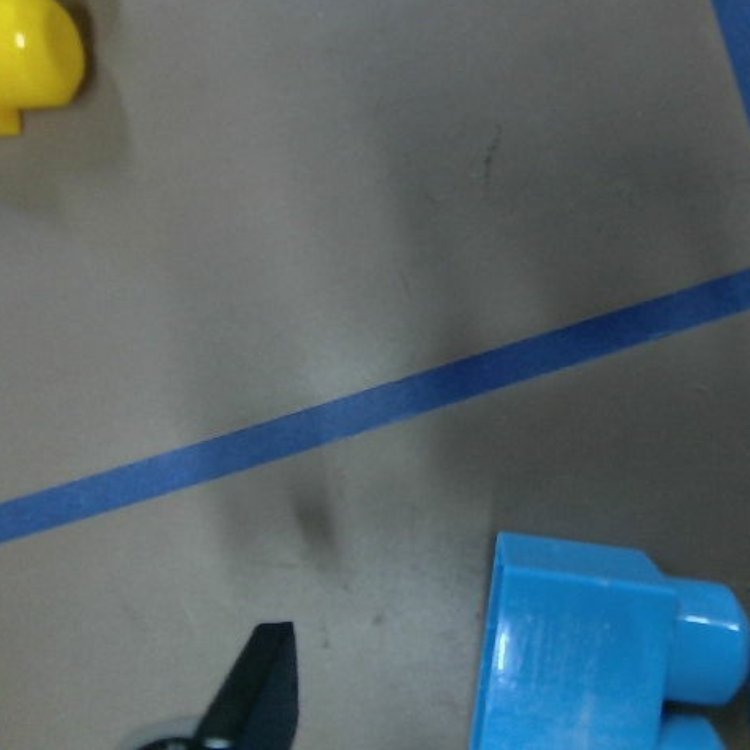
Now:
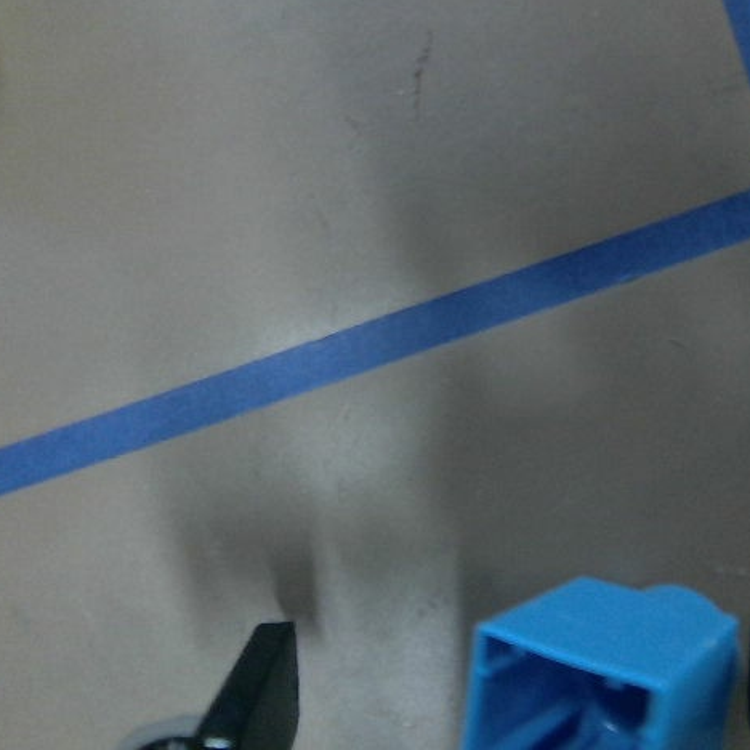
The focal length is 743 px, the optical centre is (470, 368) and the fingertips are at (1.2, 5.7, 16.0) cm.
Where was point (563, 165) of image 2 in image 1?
[608, 240]
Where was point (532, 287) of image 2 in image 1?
[579, 341]
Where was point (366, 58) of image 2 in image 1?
[444, 146]
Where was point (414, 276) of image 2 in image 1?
[477, 330]
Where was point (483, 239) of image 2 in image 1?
[537, 300]
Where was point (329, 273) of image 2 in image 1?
[405, 327]
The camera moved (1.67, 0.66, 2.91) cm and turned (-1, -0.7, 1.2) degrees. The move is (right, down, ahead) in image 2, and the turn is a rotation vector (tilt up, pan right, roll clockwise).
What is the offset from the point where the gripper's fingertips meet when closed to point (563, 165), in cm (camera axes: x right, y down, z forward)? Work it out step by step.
In image 1: (608, 240)
Lens distortion: small
Corrected for the turn = (608, 240) rotated by (1, 0.7, -1.2) degrees = (615, 223)
Disparity in y = 223 - 165 = 58 px
Pixels from centre = 223 - 368 = -145 px
Depth = (focal length * move down - pixels from centre * move ahead) / disparity = (743 * 0.66 - (-145) * 2.91) / 58 = (490.38 - (-421.95)) / 58 = 912.33 / 58 = 15.7 cm
Right of the camera = (x - centre x) * depth / focal length = (563 - 470) * 15.7 / 743 = 2.0 cm
Down from the camera = (y - centre y) * depth / focal length = (165 - 368) * 15.7 / 743 = -4.3 cm
Offset = (right, down, depth) - fingertips = (2.0, -4.3, 15.7) - (1.2, 5.7, 16.0) = (0.8, -10.0, -0.3) cm
Between the fingers? no
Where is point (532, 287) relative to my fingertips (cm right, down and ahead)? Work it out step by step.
In image 1: (579, 341)
Lens distortion: small
Corrected for the turn = (579, 341) rotated by (1, 0.7, -1.2) degrees = (588, 326)
Disparity in x = 588 - 532 = 56 px
Pixels from centre = 588 - 470 = 118 px
Depth = (focal length * move right - pixels from centre * move ahead) / disparity = (743 * 1.67 - 118 * 2.91) / 56 = (1240.81 - 343.38) / 56 = 897.43 / 56 = 16.0 cm
Right of the camera = (x - centre x) * depth / focal length = (532 - 470) * 16.0 / 743 = 1.3 cm
Down from the camera = (y - centre y) * depth / focal length = (287 - 368) * 16.0 / 743 = -1.7 cm
Offset = (right, down, depth) - fingertips = (1.3, -1.7, 16.0) - (1.2, 5.7, 16.0) = (0.1, -7.4, 0.0) cm
Between the fingers? no
